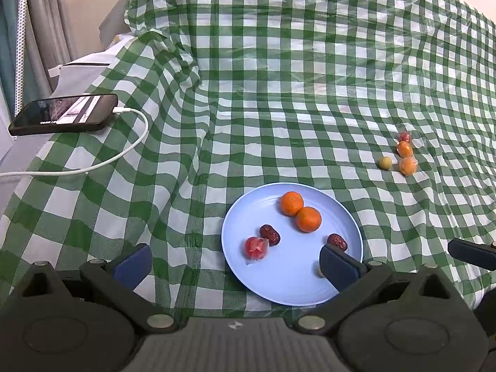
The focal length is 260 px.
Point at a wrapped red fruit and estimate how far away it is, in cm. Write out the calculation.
Location: (255, 247)
Edge pixels: (243, 248), (268, 248)
Apparent size = 268 − 243 = 25 px
Physical size ≈ 3.2 cm
Depth = focal length × physical size / apparent size = 260 × 3.2 / 25 = 33.3 cm
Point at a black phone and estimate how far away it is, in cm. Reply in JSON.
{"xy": [63, 113], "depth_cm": 27.3}
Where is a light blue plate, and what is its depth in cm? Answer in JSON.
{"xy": [279, 285], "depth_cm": 31.0}
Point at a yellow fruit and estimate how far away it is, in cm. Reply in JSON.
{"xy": [385, 163], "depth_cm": 46.6}
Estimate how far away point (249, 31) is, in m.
0.56
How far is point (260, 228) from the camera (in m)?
0.36
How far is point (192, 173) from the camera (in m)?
0.42
